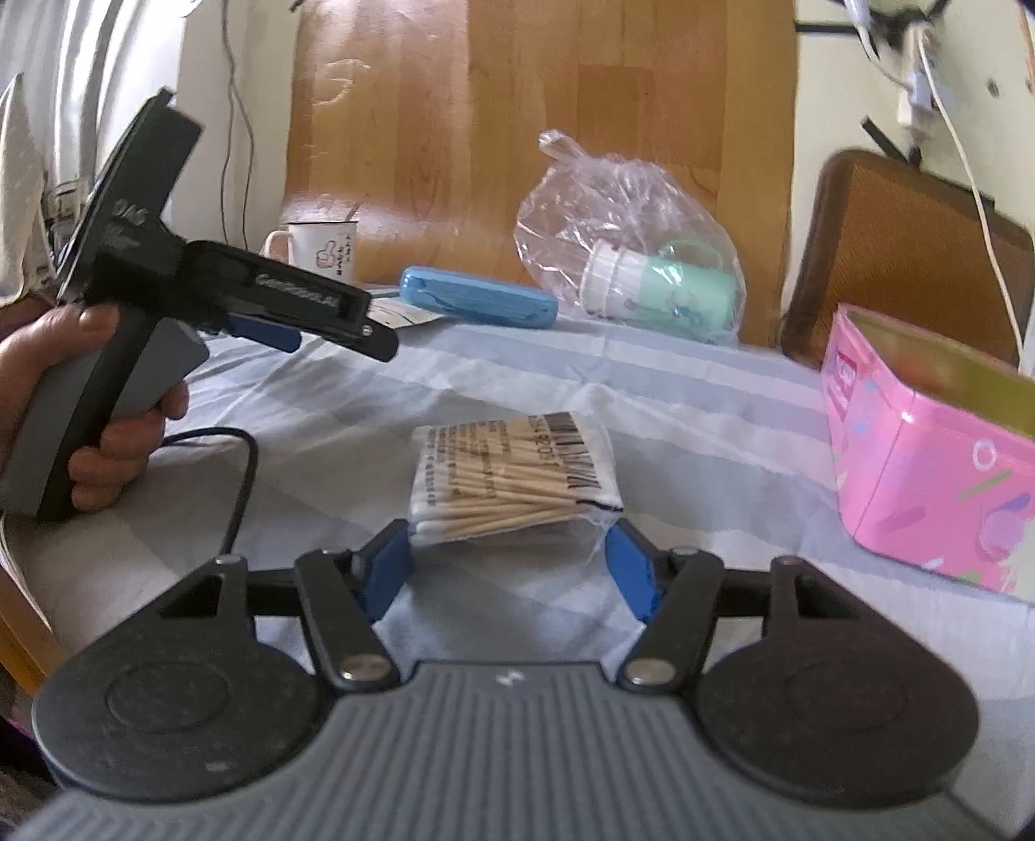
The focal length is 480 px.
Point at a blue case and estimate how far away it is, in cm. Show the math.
Pixel: (451, 293)
Edge pixels: (400, 283), (556, 315)
Apparent size = sqrt((556 - 400)**2 + (315 - 283)**2) = 159 px
Real size ~ 14.1 cm
Depth = focal length * real size / apparent size = 480 * 14.1 / 159 = 42.6 cm
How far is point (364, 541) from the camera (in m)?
0.163
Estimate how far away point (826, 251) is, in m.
0.441
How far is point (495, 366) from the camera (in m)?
0.326
